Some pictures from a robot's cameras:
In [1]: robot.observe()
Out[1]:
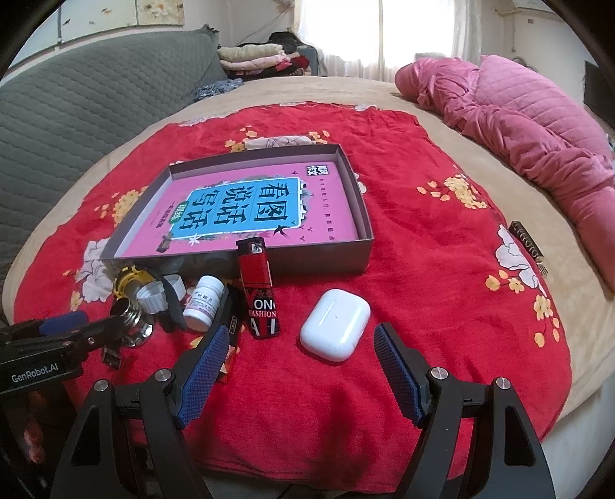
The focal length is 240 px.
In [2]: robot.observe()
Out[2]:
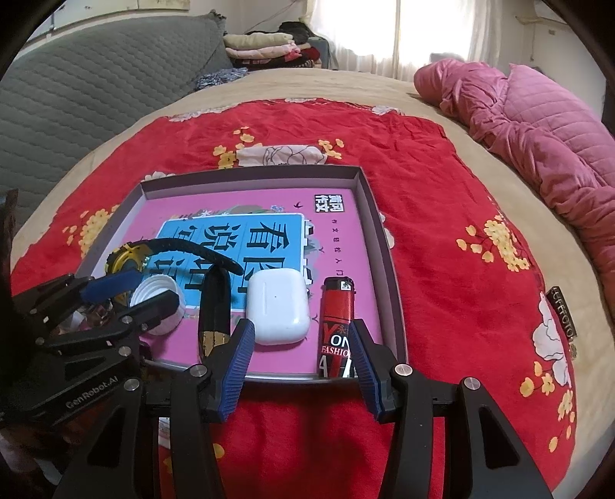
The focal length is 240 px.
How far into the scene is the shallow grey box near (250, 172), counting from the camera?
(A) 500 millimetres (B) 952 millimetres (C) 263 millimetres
(C)
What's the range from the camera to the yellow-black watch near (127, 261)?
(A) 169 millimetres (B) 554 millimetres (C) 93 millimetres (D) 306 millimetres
(A)
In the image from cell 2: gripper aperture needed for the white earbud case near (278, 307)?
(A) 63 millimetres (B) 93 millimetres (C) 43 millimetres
(C)
